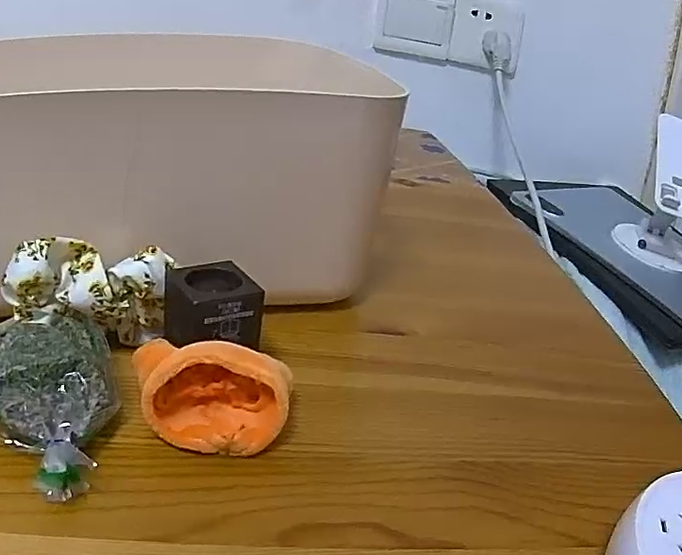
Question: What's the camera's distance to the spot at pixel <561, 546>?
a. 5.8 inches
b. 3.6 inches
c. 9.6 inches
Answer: c

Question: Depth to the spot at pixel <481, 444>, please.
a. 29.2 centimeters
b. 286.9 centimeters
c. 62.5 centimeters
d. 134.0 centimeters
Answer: a

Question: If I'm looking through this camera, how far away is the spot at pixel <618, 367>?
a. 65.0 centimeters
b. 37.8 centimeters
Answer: b

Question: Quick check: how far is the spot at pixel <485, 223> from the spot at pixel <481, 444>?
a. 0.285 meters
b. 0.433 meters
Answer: a

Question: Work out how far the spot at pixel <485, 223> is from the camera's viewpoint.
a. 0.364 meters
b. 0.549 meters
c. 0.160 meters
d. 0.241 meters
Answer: b

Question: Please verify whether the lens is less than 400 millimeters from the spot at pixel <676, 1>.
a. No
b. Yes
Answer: a

